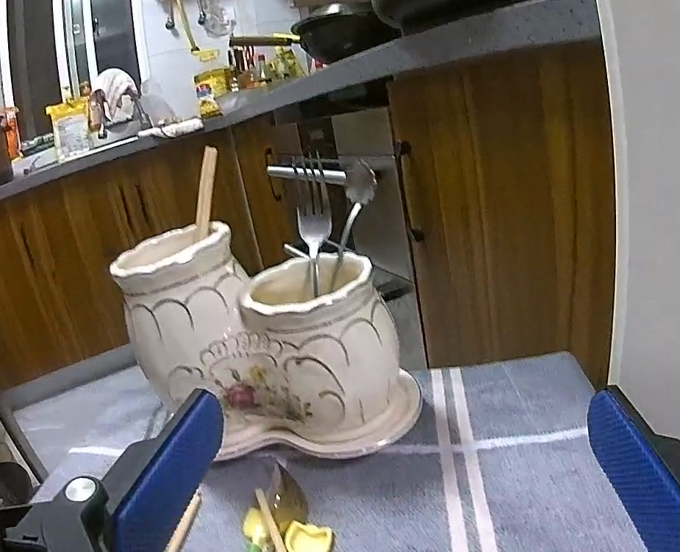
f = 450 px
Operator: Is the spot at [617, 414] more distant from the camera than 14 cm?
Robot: No.
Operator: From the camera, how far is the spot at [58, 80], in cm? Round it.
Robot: Maybe 174 cm.
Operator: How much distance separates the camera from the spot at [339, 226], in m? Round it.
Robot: I'd say 0.94 m.
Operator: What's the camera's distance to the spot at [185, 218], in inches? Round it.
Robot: About 61 in from the camera.
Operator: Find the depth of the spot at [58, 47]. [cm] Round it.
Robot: I'd estimate 169 cm.
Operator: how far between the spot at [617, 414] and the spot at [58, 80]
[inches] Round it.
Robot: About 95 in.
